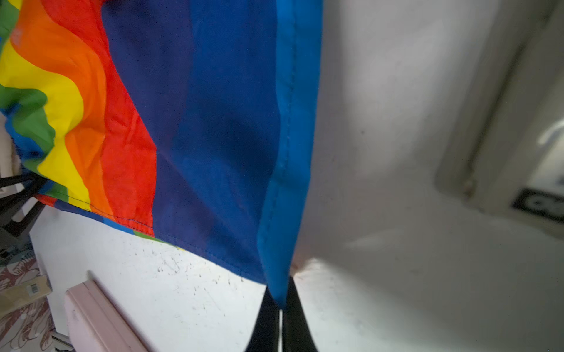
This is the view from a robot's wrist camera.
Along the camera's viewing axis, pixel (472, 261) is 7.5 centimeters out.
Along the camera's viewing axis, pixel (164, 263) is 18.5 centimeters out.
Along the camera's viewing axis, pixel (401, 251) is 8.7 centimeters out.
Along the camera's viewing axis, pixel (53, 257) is 40.1 centimeters out.
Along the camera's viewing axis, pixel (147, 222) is 17.3 centimeters out.
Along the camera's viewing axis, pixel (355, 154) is 8.8 centimeters out.
